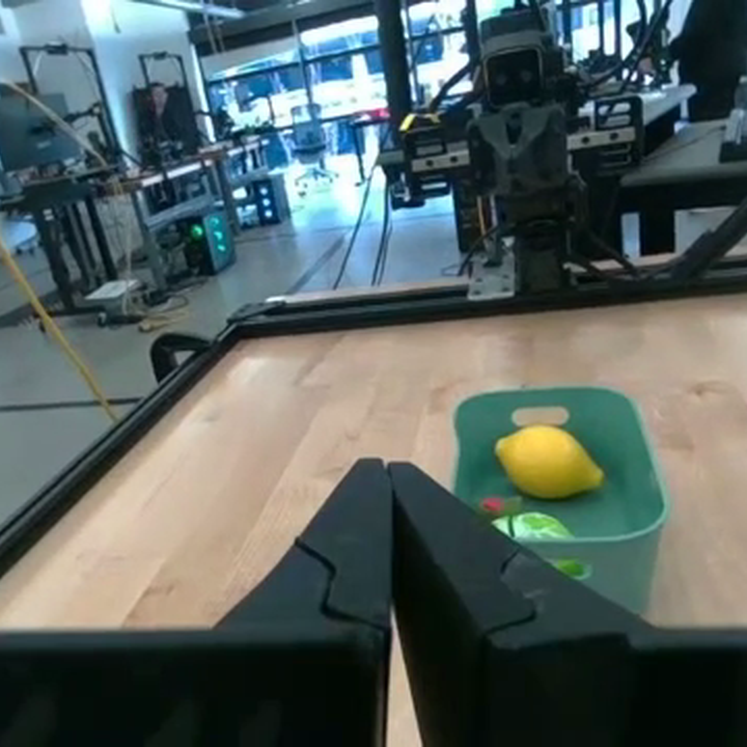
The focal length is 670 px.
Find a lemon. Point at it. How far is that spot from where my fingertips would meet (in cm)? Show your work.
Where the fingertips would meet: pixel (393, 497), depth ≈ 11.0 cm
Lemon: pixel (548, 465), depth ≈ 38.8 cm
Ahead = object depth − fingertip depth = 38.8 − 11.0 = 27.8 cm
Right of the fingertips ≈ 11.6 cm
Down from the fingertips ≈ 3.1 cm
Distance = √(ahead² + right² + down²) = √(27.8² + 11.6² + 3.1²) = 30.3 cm
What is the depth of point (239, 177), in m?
4.86
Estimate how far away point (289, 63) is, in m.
4.61
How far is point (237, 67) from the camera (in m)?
4.70
